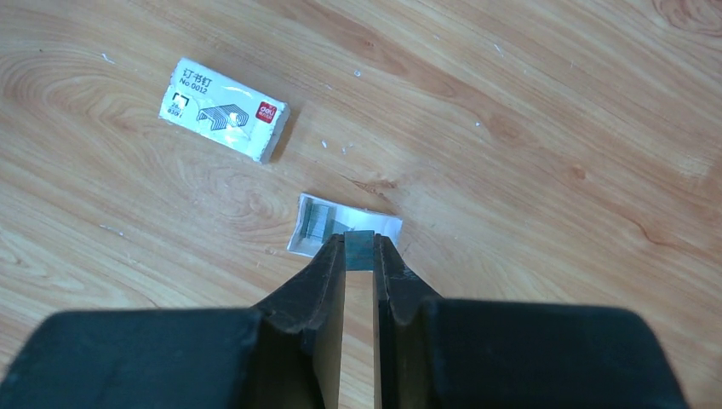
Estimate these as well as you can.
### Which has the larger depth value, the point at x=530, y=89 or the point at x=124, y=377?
The point at x=530, y=89.

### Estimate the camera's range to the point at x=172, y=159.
190 mm.

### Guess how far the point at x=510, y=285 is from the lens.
207 mm.

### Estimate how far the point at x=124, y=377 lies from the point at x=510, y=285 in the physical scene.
209 mm.

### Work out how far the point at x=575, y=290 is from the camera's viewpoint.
209 mm.

